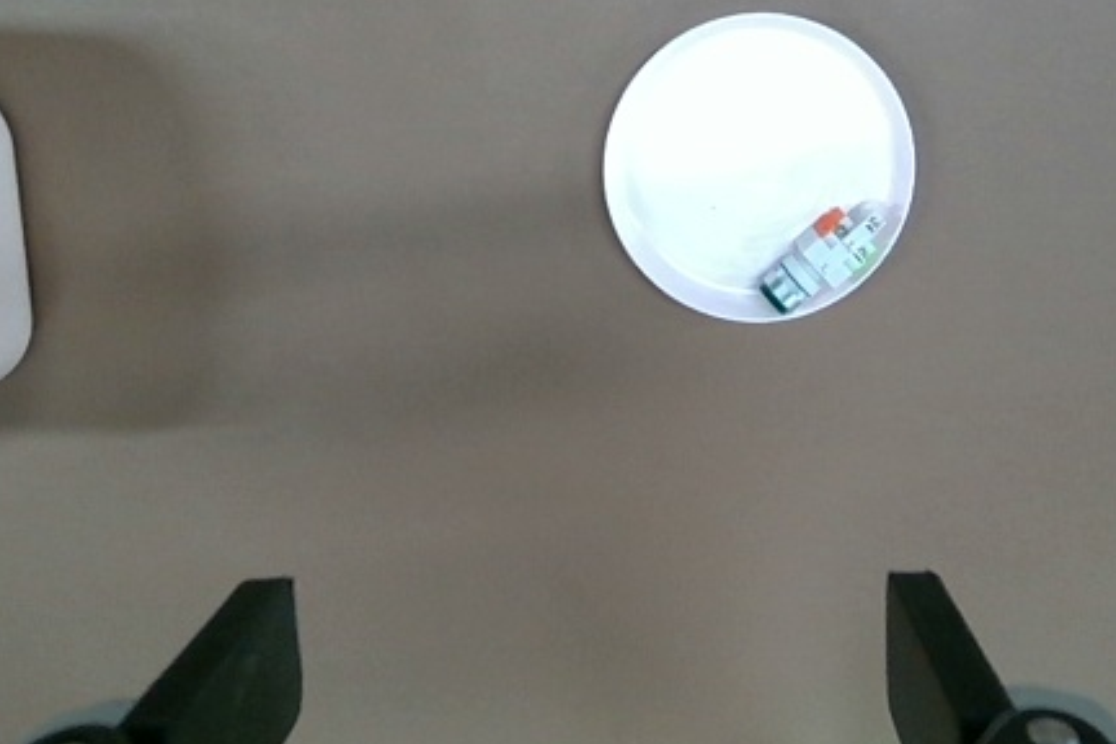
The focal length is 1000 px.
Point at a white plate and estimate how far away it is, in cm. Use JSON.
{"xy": [760, 122], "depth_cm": 60.0}
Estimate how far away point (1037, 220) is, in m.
0.61
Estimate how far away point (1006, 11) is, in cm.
59.1
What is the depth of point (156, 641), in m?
0.68
